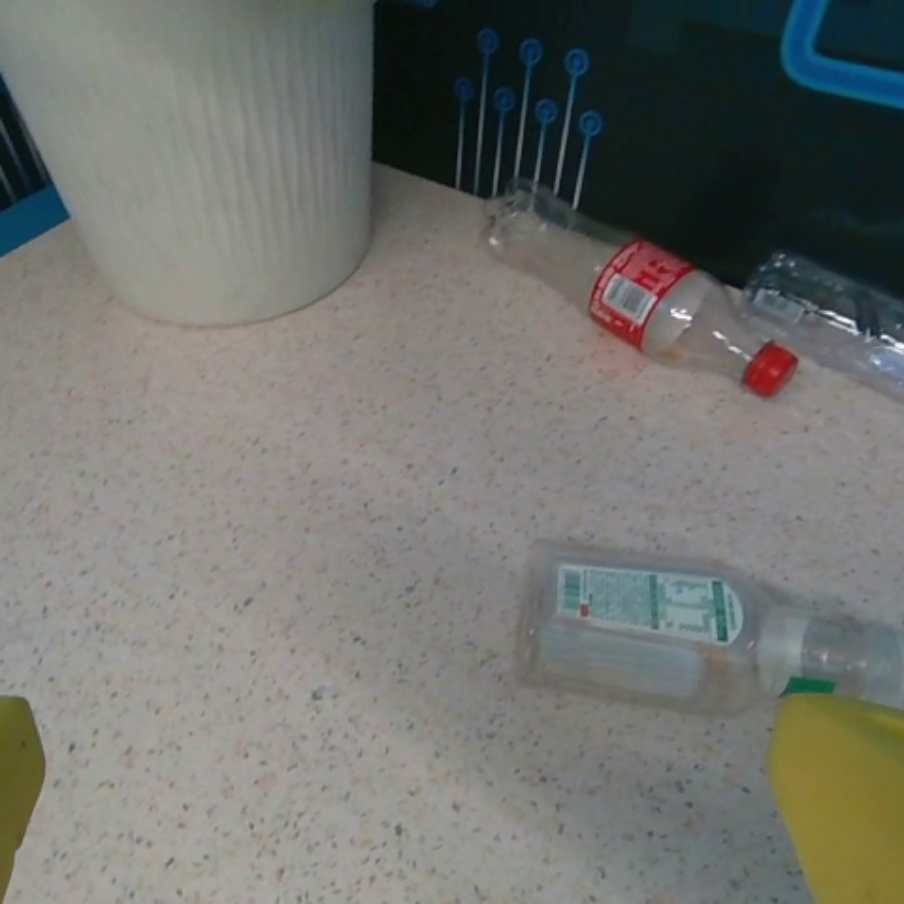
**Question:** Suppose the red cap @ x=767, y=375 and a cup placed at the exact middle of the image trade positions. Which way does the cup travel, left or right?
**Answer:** right

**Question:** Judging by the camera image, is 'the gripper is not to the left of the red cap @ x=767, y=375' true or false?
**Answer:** false

